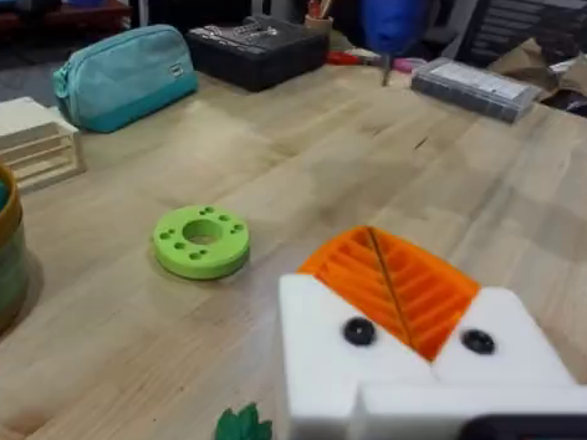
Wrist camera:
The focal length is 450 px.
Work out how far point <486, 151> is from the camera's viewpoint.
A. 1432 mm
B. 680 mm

B

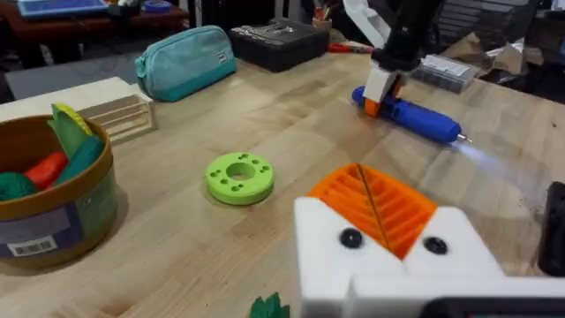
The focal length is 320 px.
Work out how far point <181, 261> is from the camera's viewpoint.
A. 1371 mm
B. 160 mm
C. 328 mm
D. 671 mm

C

